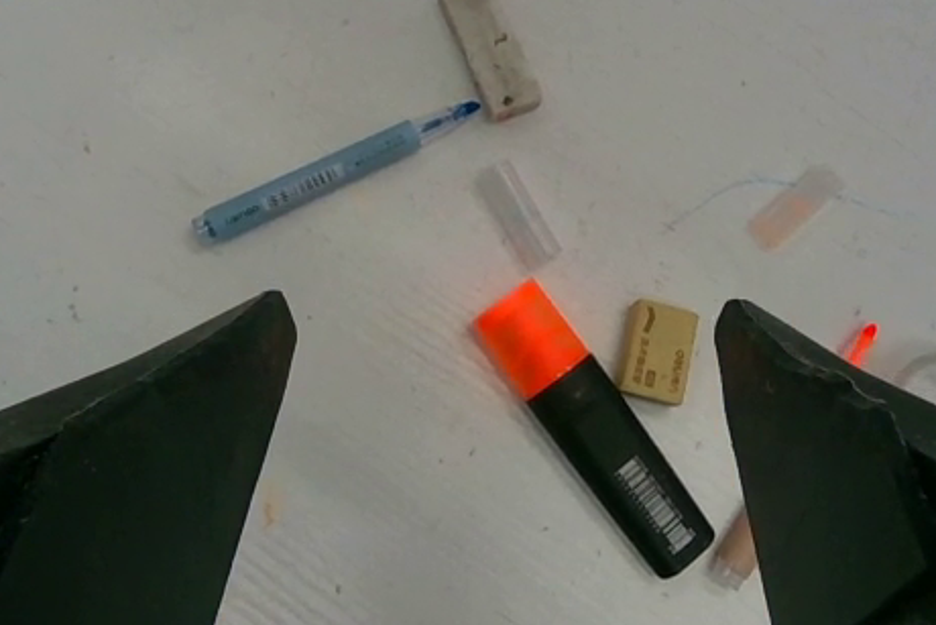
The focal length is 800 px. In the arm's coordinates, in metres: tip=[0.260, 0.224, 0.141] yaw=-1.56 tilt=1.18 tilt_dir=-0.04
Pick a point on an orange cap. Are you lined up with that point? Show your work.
Orange cap: pixel (532, 345)
Going straight down, the gripper lands at: (468, 385)
Offset right in the picture: about 0.020 m
Offset up in the picture: about 0.012 m
Picture right, in the arm's axes = (cos(yaw), sin(yaw)) = (cos(-1.56), sin(-1.56)) = (0.011, -1.000)
Picture up, in the arm's axes = (-sin(yaw), cos(yaw)) = (1.000, 0.011)
Move = offset right * picture right + offset up * picture up = 0.020 * (0.011, -1.000) + 0.012 * (1.000, 0.011) = (0.012, -0.020) m
Target = tip + move = (0.260, 0.224) + (0.012, -0.020) = (0.272, 0.204) m
Length of the move = sqrt(0.012^2 + (-0.020)^2) = 0.023 m
Lined up (within 0.02 m)? 0.023 >= 0.02, so no
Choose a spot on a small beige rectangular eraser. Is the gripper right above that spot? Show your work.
Small beige rectangular eraser: pixel (469, 3)
Going straight down, the gripper lands at: (468, 385)
Offset right in the picture: about -0.005 m
Offset up in the picture: about 0.137 m
Picture right, in the arm's axes = (cos(yaw), sin(yaw)) = (cos(-1.56), sin(-1.56)) = (0.011, -1.000)
Picture up, in the arm's axes = (-sin(yaw), cos(yaw)) = (1.000, 0.011)
Move = offset right * picture right + offset up * picture up = -0.005 * (0.011, -1.000) + 0.137 * (1.000, 0.011) = (0.137, 0.007) m
Target = tip + move = (0.260, 0.224) + (0.137, 0.007) = (0.397, 0.231) m
Length of the move = sqrt(0.137^2 + 0.007^2) = 0.137 m
Lined up (within 0.02 m)? 0.137 >= 0.02, so no
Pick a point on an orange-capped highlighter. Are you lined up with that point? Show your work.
Orange-capped highlighter: pixel (568, 391)
Going straight down, the gripper lands at: (468, 385)
Offset right in the picture: about 0.032 m
Offset up in the picture: about -0.003 m
Picture right, in the arm's axes = (cos(yaw), sin(yaw)) = (cos(-1.56), sin(-1.56)) = (0.011, -1.000)
Picture up, in the arm's axes = (-sin(yaw), cos(yaw)) = (1.000, 0.011)
Move = offset right * picture right + offset up * picture up = 0.032 * (0.011, -1.000) + (-0.003) * (1.000, 0.011) = (-0.003, -0.032) m
Target = tip + move = (0.260, 0.224) + (-0.003, -0.032) = (0.257, 0.192) m
Length of the move = sqrt((-0.003)^2 + (-0.032)^2) = 0.032 m
Lined up (within 0.02 m)? 0.032 >= 0.02, so no
